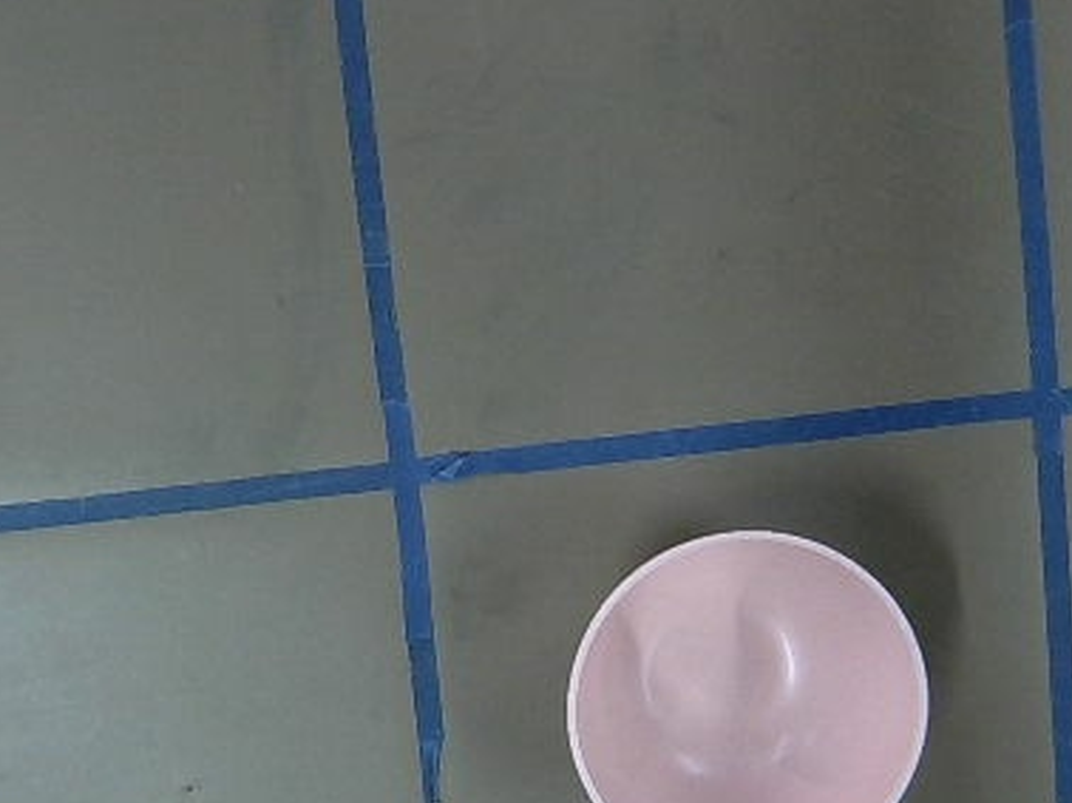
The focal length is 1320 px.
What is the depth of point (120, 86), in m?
0.468
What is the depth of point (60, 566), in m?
0.486
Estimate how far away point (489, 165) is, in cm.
47.2
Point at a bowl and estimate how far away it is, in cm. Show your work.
Pixel: (750, 685)
Edge pixels: (568, 707), (925, 707)
Size in the image = 925 - 568 = 357 px
Real size ≈ 12.1 cm
Distance from the camera = focal length * real size / size in the image = 1320 * 12.1 / 357 = 44.7 cm
